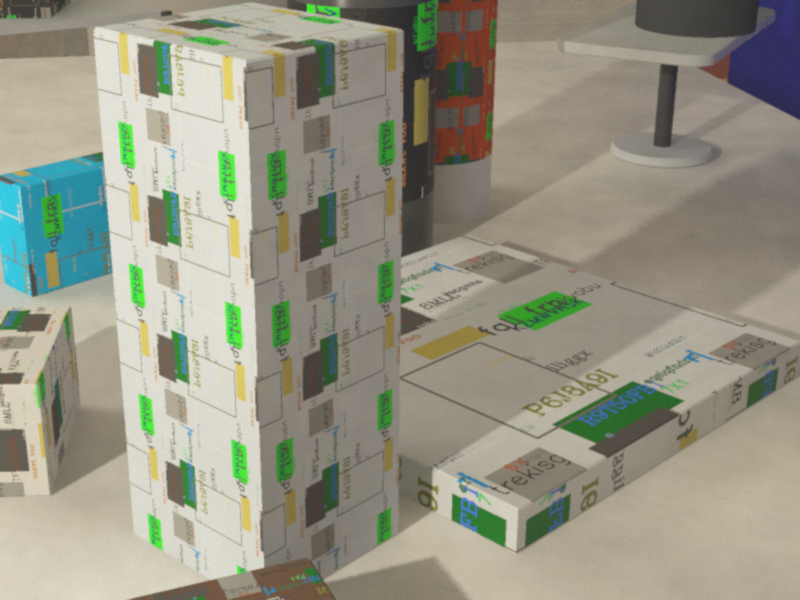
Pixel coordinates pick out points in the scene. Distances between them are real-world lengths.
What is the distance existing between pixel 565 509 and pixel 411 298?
0.195m

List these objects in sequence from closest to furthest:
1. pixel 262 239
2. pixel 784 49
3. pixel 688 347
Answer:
1. pixel 262 239
2. pixel 688 347
3. pixel 784 49

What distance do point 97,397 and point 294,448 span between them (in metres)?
0.199

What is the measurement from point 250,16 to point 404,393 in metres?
0.196

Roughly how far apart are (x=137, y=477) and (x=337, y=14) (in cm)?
32.4

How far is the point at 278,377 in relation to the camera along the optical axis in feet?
1.405

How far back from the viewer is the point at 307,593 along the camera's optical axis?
411mm

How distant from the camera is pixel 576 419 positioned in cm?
55.2

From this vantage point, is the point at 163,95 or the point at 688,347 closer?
the point at 163,95

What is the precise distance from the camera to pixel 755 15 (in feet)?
3.053

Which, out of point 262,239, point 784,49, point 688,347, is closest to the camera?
point 262,239

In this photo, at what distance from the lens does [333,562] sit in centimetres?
47.8

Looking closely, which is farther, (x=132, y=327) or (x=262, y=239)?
(x=132, y=327)

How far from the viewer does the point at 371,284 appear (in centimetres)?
45.2

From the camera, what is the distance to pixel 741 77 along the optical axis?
1459 mm

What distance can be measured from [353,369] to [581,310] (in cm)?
23.5

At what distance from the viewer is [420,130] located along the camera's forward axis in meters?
0.752

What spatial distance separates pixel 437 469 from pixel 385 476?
0.031 metres

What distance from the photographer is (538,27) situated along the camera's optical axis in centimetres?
170.5

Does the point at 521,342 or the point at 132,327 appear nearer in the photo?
the point at 132,327

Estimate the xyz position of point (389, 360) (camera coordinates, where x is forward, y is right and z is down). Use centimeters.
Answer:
(47.1, -0.4, 2.2)

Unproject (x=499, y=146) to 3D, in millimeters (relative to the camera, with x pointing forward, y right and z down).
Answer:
(1022, 79, -122)

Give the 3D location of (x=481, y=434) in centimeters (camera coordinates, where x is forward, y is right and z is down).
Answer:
(53.9, 3.4, 5.6)
